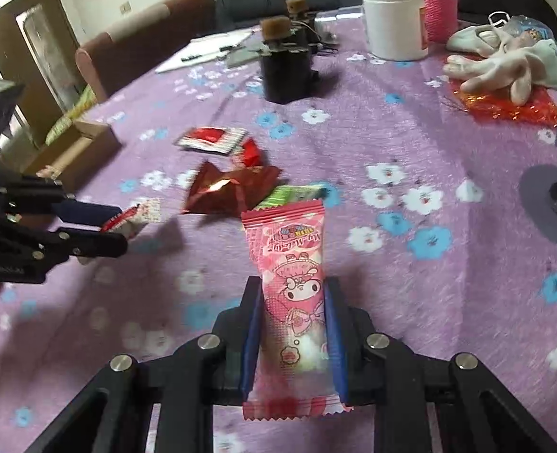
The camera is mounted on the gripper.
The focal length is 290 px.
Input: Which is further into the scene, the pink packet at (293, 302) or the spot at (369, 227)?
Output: spot at (369, 227)
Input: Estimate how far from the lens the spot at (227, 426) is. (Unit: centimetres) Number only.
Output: 12.0
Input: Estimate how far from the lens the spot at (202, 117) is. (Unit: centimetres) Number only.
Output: 33.1
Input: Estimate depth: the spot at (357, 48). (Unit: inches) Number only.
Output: 14.5
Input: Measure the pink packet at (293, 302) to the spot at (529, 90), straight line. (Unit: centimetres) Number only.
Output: 30.9
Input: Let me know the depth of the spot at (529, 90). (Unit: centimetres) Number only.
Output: 19.0
